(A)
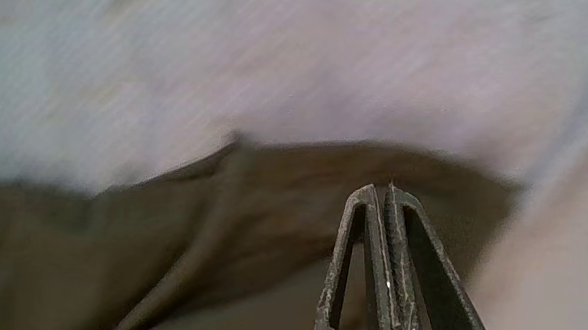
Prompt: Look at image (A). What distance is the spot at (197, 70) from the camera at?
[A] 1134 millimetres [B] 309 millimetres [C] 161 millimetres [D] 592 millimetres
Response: B

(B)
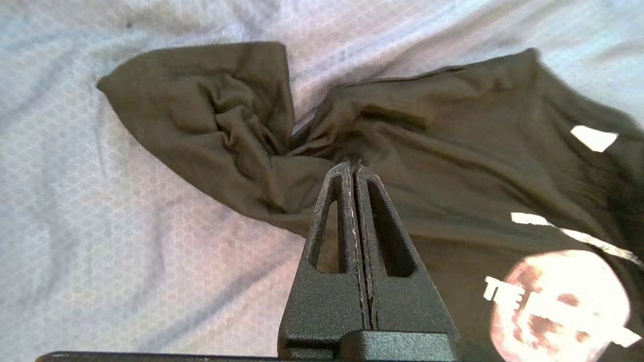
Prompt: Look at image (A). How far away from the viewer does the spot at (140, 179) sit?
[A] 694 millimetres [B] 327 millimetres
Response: B

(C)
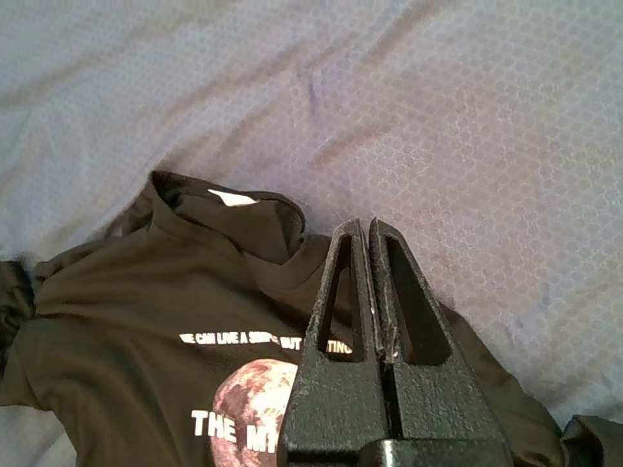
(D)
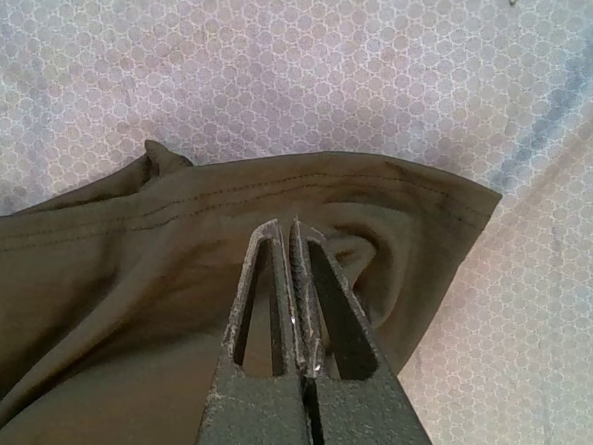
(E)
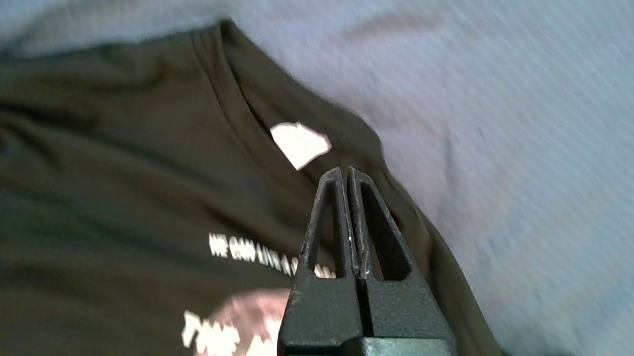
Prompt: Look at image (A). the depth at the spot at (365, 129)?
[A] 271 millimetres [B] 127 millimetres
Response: A

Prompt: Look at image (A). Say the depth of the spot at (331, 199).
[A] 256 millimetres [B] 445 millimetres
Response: A

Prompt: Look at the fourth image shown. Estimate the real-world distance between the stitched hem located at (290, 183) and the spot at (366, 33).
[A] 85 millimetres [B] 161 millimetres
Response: A

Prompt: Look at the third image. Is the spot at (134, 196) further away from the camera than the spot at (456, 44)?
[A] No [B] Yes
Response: B

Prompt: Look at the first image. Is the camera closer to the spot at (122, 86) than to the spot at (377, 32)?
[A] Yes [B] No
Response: B

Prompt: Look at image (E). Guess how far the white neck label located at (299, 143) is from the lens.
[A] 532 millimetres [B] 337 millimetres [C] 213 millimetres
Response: C

